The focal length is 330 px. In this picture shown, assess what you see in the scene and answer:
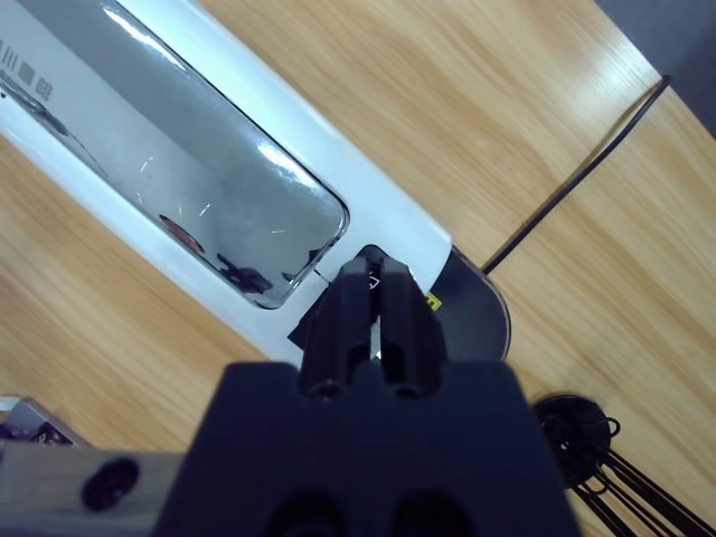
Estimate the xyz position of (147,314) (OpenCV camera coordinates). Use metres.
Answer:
(-0.222, 0.031, 0.335)

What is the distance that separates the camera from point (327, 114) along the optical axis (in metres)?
0.324

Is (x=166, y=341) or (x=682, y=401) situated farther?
(x=682, y=401)

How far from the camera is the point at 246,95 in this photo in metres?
0.122

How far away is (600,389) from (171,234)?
0.434 metres

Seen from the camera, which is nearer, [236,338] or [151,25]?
[151,25]

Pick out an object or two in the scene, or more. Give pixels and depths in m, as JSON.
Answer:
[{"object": "coffee machine", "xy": [225, 190], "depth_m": 0.122}]

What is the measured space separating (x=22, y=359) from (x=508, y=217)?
52.4 cm

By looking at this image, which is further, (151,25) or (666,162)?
(666,162)

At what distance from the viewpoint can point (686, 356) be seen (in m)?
0.369

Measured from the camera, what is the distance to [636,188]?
0.345m

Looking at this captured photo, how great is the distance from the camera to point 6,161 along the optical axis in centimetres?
31.3

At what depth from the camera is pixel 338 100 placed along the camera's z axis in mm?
323

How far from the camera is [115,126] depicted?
11.8 cm

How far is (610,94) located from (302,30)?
314 mm

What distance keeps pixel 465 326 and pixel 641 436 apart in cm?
36.3

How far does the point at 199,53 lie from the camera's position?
0.119m

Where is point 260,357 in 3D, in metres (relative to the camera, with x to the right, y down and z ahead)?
(-0.112, 0.076, 0.347)
